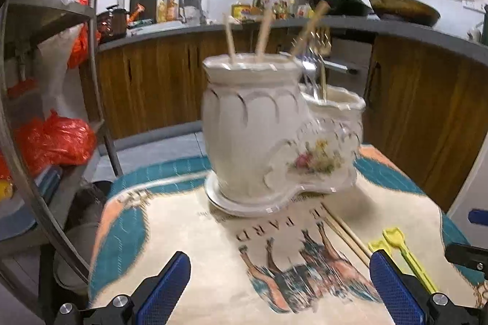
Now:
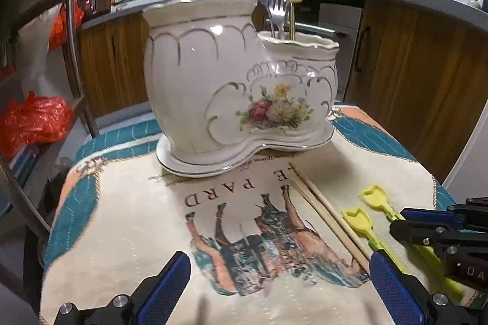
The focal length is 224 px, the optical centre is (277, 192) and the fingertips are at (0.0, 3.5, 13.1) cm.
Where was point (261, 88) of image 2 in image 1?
[306, 143]
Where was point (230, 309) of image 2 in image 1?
[286, 324]
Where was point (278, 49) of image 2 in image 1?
[319, 109]
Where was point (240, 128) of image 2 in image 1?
[286, 176]
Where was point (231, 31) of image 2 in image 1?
[287, 96]
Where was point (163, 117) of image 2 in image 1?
[220, 164]
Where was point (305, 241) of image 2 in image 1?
[340, 268]
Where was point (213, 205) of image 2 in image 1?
[262, 240]
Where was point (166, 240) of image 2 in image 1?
[224, 270]
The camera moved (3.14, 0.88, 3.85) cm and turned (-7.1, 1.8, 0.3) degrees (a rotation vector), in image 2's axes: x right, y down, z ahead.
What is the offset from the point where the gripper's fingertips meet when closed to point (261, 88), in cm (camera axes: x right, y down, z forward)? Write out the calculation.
In image 1: (306, 143)
Lens distortion: small
With the camera's turn undone = (306, 143) rotated by (7.1, -1.8, -0.3) degrees = (299, 113)
Disparity in x = 299 - 261 = 38 px
Pixels from centre = 299 - 277 = 22 px
Depth = (focal length × move right - pixels from centre × move ahead) / disparity = (224 × 3.14 - 22 × 3.85) / 38 = (703.36 - 84.7) / 38 = 618.66 / 38 = 16.3 cm
Right of the camera ≈ -1.3 cm
Down from the camera ≈ -8.2 cm
Offset = (right, down, depth) - fingertips = (-1.3, -8.2, 16.3) - (0.0, 3.5, 13.1) = (-1.3, -11.7, 3.2) cm
If I closed now, would that point be between the fingertips? no
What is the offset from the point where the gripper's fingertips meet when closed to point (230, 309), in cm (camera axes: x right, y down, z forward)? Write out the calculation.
In image 1: (286, 324)
Lens distortion: too large to triangulate
Estimated depth ≈ 12.1 cm
Right of the camera ≈ -2.9 cm
Down from the camera ≈ 7.1 cm
Offset = (right, down, depth) - fingertips = (-2.9, 7.1, 12.1) - (0.0, 3.5, 13.1) = (-2.9, 3.6, -1.0) cm
If I closed now, would that point be between the fingertips? no
